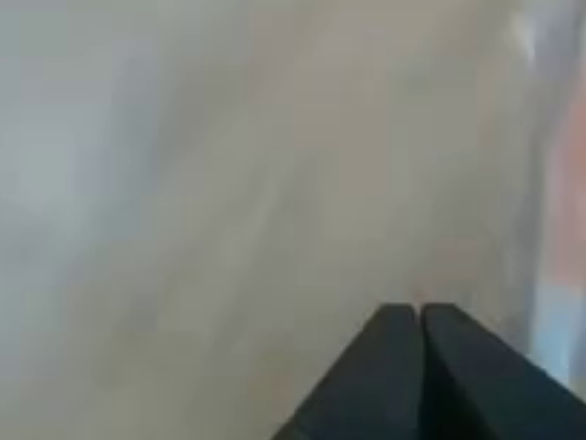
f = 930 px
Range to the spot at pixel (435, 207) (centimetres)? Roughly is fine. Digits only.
13

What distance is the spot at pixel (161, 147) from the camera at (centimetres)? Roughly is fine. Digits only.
13

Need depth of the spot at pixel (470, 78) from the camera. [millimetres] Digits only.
133

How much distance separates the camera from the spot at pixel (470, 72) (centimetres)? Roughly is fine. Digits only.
13

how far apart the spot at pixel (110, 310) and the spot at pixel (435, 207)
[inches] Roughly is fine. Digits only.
2

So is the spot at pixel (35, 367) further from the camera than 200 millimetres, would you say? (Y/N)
N

